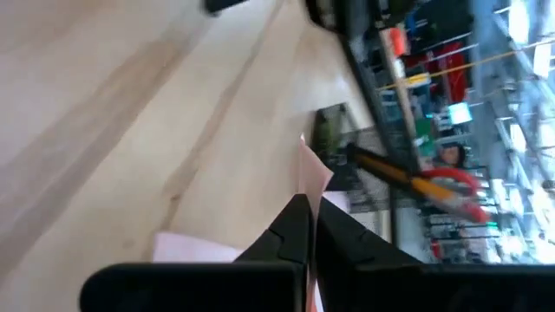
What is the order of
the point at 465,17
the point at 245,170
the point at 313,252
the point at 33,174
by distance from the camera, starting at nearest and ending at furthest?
the point at 313,252, the point at 33,174, the point at 245,170, the point at 465,17

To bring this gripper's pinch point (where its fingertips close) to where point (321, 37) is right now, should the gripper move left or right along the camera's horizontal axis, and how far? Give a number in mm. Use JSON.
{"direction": "right", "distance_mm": 58}

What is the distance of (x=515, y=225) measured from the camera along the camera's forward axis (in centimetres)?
334.7

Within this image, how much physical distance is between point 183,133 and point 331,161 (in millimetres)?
193

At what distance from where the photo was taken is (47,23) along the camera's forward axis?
12.1 cm

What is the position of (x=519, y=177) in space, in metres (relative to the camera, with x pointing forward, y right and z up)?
(3.384, 2.908, -0.243)

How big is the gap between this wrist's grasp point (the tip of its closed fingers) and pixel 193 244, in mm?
89

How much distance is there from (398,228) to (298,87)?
1.396ft

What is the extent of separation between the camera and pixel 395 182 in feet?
1.017

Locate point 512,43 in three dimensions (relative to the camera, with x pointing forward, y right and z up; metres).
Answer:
(3.337, 2.783, 1.353)

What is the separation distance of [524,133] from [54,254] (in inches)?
176.05

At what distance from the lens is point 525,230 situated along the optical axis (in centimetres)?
329.9

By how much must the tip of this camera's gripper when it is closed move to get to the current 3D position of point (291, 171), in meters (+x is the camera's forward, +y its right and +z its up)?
(0.176, 0.003, 0.004)

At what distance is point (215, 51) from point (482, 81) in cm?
425.1

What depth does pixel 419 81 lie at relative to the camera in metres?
2.496

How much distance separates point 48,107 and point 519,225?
4.454m

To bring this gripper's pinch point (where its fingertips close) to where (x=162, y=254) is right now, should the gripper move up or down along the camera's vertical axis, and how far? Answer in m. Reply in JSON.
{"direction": "down", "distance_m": 0.032}

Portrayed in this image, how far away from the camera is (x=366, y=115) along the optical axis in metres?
0.630

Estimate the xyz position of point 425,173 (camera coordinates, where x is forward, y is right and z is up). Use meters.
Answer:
(0.292, 0.152, -0.017)

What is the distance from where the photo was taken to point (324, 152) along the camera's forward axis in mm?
329

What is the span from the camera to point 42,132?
0.113 m

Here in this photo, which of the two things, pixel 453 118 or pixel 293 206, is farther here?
pixel 453 118

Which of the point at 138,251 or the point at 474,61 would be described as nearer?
the point at 138,251

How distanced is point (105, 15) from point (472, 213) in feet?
1.008

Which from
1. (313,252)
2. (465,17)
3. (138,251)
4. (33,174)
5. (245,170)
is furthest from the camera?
(465,17)

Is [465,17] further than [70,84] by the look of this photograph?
Yes

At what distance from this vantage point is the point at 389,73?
2033 mm
